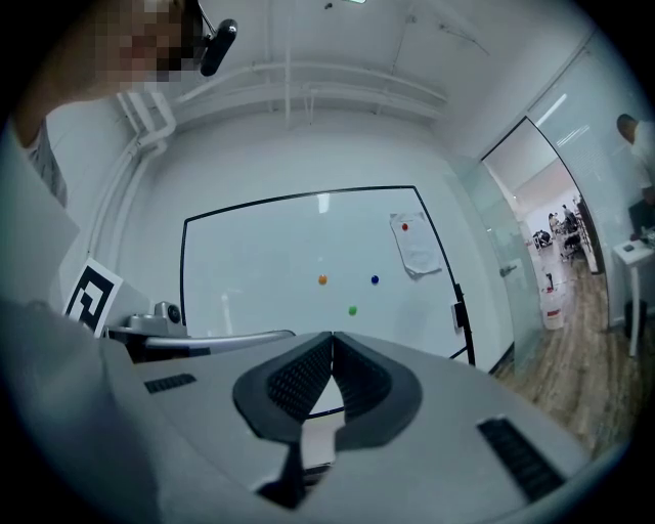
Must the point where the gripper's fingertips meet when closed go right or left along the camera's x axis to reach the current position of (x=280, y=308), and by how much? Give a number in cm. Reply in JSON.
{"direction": "left", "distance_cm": 16.6}

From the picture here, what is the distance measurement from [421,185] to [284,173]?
127.3cm

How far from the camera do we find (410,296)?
1.891 ft

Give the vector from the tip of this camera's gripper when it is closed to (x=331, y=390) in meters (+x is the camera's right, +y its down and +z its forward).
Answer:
(0.008, 0.385, 0.318)

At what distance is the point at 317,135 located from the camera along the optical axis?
1.33 meters

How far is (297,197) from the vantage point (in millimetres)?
644

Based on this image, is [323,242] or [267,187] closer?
[323,242]

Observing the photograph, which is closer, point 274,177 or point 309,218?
point 309,218

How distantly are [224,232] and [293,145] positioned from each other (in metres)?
1.18

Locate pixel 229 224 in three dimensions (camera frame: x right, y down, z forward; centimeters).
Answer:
(-42.3, -14.6, 57.1)

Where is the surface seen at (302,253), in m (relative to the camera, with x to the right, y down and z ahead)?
(-0.107, -0.023, 0.575)

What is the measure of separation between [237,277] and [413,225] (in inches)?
31.14

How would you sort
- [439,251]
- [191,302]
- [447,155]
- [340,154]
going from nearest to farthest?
[191,302] → [439,251] → [340,154] → [447,155]

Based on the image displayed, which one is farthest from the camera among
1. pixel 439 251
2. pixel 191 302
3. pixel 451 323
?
pixel 439 251

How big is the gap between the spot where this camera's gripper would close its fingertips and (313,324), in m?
0.44

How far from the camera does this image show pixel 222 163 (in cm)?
110.0

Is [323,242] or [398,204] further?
[398,204]

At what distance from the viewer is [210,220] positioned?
0.57 meters

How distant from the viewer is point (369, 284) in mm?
572

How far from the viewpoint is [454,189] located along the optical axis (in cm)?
137.1

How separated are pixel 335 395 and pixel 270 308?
374 mm

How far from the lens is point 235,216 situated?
0.58 m

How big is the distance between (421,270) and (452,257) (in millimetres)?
802

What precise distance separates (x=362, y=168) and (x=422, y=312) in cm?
124.6

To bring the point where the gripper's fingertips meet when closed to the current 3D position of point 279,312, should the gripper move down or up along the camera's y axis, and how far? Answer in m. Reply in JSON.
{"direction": "down", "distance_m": 0.131}

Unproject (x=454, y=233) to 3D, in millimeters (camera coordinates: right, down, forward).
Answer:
(1130, -233, 1177)

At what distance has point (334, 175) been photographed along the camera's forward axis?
1179 mm
